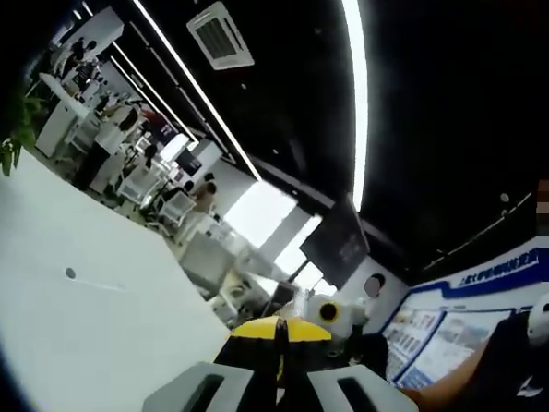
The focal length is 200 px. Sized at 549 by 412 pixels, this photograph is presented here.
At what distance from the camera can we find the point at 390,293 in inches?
140.07

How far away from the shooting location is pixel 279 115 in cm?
292.1

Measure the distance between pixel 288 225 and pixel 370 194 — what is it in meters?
2.707

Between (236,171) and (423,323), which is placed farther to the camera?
(236,171)

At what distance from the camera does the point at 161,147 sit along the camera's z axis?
9.345ft

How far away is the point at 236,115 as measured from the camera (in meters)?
3.762

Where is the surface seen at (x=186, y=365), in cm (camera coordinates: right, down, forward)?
(-26.7, 45.3, 38.6)

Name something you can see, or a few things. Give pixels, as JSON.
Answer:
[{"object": "white table", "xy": [88, 327]}]

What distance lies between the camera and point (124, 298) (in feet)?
1.418

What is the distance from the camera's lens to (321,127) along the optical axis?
2.549m

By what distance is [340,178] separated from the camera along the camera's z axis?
3307 mm

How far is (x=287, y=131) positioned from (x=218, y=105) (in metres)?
1.841

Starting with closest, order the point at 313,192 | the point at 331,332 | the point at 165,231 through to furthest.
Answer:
1. the point at 331,332
2. the point at 165,231
3. the point at 313,192

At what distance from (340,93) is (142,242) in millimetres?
2231

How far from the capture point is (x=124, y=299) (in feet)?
1.404

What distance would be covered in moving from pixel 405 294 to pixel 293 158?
3.953 meters

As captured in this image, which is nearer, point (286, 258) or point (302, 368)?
point (302, 368)

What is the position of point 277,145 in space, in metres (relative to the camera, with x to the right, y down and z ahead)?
(0.049, -1.224, 3.832)
